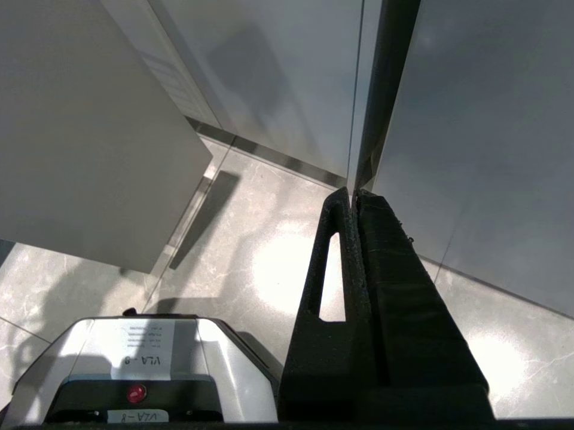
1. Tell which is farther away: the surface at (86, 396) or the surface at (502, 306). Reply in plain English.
That's the surface at (502, 306).
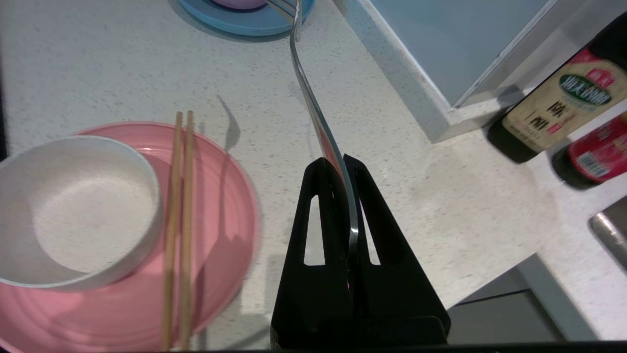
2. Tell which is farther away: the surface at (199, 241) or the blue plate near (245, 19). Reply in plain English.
That's the blue plate near (245, 19).
